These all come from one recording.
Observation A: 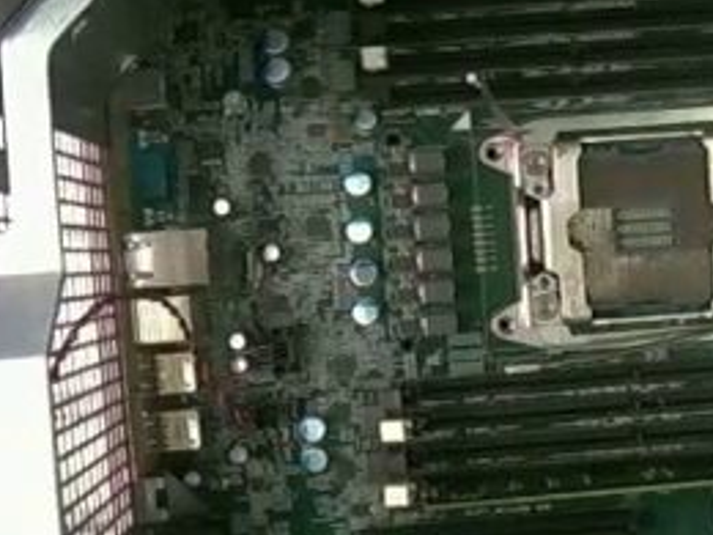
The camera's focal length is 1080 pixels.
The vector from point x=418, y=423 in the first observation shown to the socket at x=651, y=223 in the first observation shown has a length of 10 cm.
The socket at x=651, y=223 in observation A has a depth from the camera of 34 cm.
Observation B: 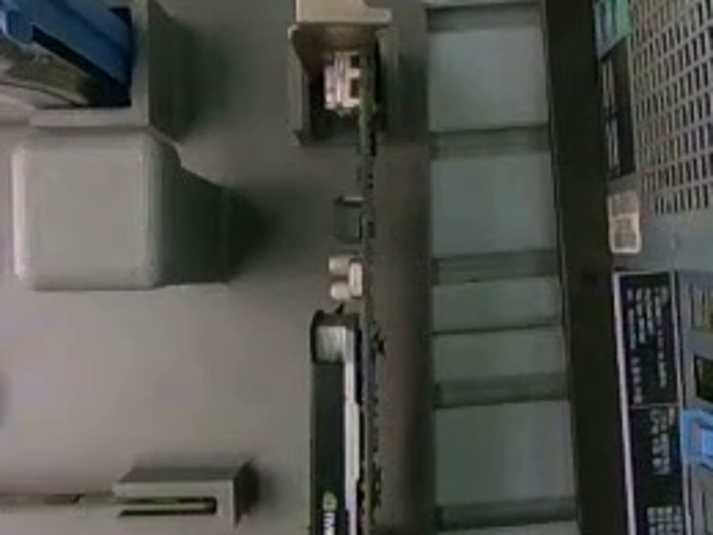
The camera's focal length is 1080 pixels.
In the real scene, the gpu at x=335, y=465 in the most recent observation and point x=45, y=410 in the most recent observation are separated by 12 cm, point to point.
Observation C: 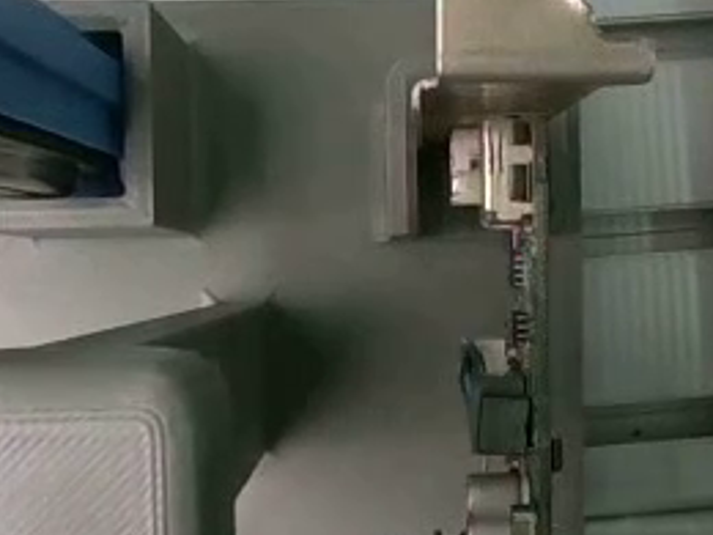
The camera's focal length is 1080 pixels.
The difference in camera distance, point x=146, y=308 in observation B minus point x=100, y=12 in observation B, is 7 cm.
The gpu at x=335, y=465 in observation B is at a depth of 26 cm.
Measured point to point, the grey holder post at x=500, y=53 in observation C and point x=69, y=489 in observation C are 7 cm apart.
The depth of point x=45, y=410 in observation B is 34 cm.
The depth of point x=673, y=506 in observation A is 35 cm.
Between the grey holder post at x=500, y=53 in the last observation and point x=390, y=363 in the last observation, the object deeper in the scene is point x=390, y=363 in the last observation.
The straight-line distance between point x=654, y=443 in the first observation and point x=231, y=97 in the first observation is 18 cm.
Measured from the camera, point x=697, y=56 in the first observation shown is 34 cm away.
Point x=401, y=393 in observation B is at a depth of 34 cm.
